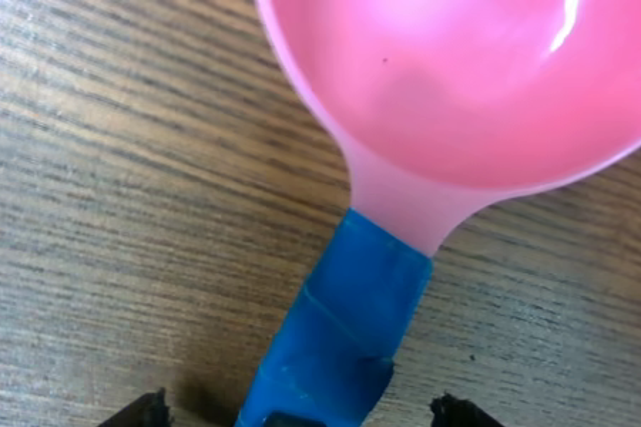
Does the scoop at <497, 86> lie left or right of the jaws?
Right, I think.
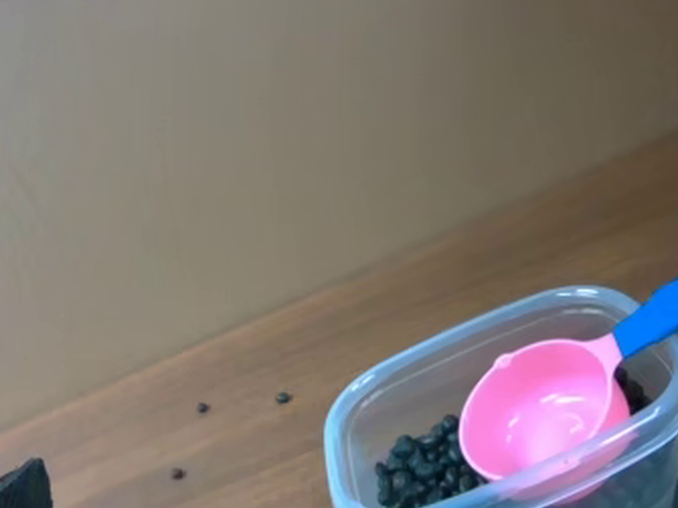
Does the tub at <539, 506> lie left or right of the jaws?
Right, I think.
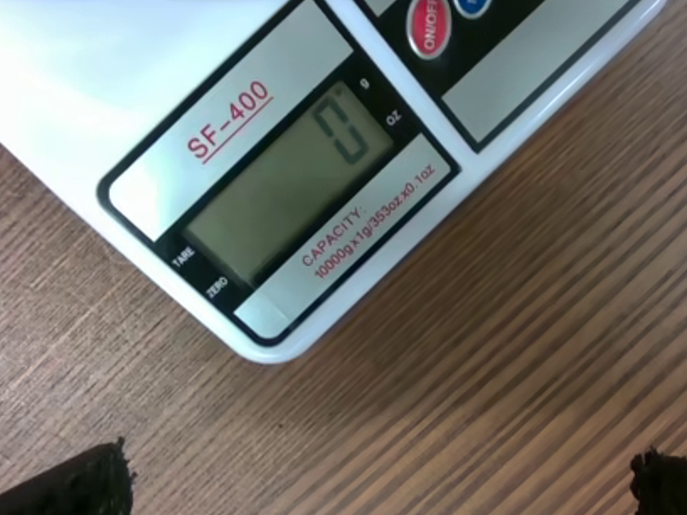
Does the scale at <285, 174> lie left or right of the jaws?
Left, I think.
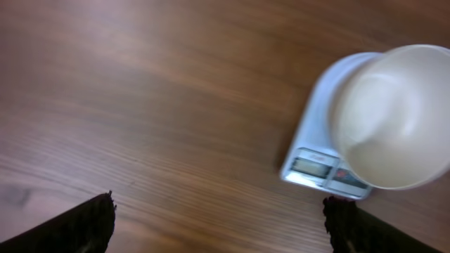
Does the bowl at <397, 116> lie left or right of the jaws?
Right, I think.
